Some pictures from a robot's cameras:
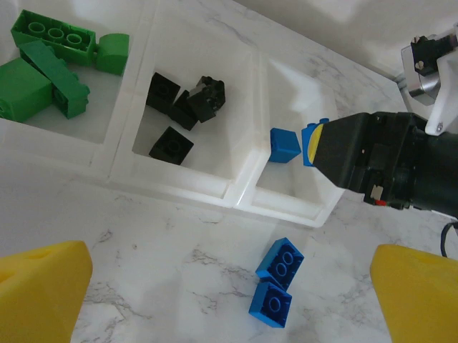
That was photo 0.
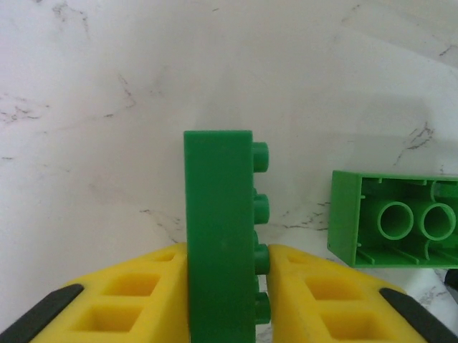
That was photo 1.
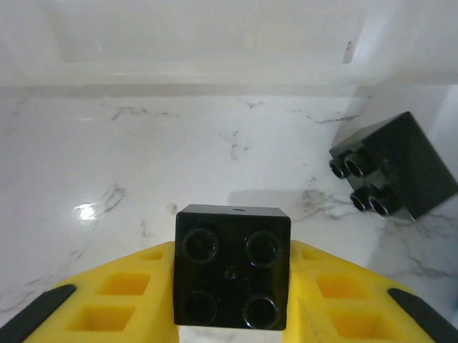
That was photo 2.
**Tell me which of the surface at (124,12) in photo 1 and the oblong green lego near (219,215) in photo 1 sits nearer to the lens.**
Going with the oblong green lego near (219,215) in photo 1.

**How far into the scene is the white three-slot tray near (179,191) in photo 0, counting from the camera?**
It's roughly 25.9 centimetres from the lens.

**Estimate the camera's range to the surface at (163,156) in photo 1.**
The camera is 10.6 centimetres from the surface at (163,156) in photo 1.

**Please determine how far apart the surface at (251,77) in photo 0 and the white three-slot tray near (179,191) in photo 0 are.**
That's roughly 14.7 centimetres.

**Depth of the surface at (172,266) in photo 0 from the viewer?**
25.9 centimetres, roughly.

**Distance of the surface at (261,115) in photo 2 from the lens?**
The surface at (261,115) in photo 2 sits about 12.3 centimetres away.

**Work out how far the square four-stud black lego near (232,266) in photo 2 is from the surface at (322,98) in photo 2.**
roughly 8.5 centimetres

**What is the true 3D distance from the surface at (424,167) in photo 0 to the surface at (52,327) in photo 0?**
I get 21.2 centimetres.

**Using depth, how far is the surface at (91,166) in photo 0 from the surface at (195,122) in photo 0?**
12.3 centimetres or so.

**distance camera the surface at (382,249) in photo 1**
It's about 10.1 centimetres away.

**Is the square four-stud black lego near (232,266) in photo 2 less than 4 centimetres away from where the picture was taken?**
No.

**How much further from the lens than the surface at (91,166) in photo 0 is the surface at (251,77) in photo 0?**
8.0 centimetres, approximately.

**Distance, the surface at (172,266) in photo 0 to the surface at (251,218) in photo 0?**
About 10.8 centimetres apart.

